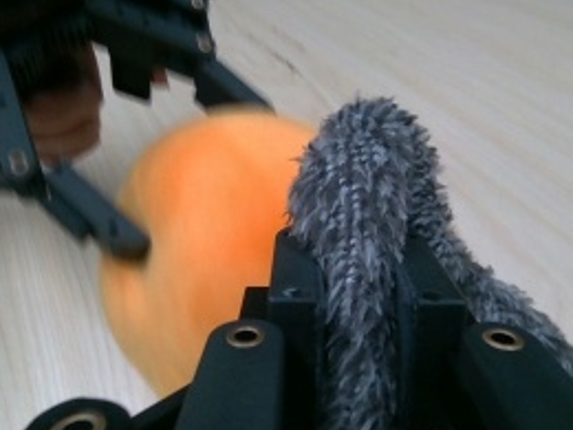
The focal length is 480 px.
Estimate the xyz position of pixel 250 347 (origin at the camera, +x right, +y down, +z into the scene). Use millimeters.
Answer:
(-5, 18, 65)

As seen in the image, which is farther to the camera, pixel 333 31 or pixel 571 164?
pixel 333 31

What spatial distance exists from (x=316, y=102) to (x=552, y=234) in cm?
18.7

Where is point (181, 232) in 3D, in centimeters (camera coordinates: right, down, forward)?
(-2.8, 0.5, 12.9)

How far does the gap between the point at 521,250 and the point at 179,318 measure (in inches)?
7.67

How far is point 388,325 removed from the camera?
0.257 ft

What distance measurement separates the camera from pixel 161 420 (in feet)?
0.210

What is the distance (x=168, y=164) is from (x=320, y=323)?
0.262 ft

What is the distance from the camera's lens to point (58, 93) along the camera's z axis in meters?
0.200

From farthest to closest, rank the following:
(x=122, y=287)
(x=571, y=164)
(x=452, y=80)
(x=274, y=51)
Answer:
(x=274, y=51), (x=452, y=80), (x=571, y=164), (x=122, y=287)

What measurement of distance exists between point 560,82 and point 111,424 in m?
0.387

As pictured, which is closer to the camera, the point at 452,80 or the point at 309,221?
the point at 309,221

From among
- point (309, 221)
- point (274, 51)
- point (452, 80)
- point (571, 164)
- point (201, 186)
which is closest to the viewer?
point (309, 221)

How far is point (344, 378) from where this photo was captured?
0.074 meters

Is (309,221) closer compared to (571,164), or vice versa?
(309,221)

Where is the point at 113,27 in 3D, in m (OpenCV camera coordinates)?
(-0.065, -0.070, 0.182)

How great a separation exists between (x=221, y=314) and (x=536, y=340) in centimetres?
6.5

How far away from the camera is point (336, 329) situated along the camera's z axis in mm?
77

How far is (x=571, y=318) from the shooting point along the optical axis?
0.701 feet

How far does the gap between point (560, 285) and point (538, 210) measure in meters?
0.051

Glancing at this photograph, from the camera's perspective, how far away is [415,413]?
0.239ft

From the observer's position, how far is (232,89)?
18.3cm

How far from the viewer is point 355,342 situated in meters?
0.075
